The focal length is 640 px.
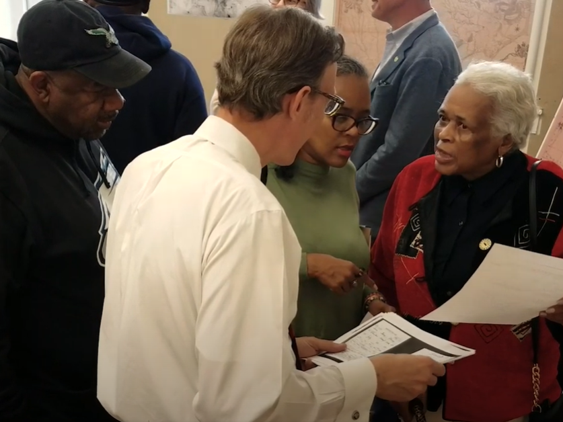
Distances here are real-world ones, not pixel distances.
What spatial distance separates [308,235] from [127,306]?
26.5 inches

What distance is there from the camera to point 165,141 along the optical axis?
207cm

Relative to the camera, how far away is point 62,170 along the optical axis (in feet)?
4.46

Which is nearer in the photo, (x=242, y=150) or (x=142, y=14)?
(x=242, y=150)

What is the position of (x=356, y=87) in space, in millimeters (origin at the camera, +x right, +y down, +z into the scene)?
(182, -300, 1550)

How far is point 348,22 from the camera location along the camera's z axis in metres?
3.92

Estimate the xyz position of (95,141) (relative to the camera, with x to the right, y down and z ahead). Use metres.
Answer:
(-0.47, -0.17, 1.62)

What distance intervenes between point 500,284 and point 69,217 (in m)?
0.91

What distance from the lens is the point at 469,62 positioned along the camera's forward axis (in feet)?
11.7

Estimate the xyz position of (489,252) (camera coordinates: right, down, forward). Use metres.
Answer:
(0.42, 0.09, 1.30)

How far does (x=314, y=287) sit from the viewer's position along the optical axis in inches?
61.1

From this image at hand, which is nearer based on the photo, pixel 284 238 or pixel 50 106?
pixel 284 238

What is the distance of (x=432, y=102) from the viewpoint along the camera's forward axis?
84.1 inches

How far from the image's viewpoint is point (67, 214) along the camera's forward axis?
133 centimetres

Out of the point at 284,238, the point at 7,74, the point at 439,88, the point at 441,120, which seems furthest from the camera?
the point at 439,88

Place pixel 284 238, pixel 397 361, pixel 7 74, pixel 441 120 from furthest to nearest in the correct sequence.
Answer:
1. pixel 441 120
2. pixel 7 74
3. pixel 397 361
4. pixel 284 238

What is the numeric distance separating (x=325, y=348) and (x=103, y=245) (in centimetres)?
52

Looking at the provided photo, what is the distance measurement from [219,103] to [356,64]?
2.02 feet

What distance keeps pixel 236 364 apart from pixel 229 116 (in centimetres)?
39

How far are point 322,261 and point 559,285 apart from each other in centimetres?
51

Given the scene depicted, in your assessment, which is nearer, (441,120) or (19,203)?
(19,203)

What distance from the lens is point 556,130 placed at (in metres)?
3.28

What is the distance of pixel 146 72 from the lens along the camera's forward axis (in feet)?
4.80
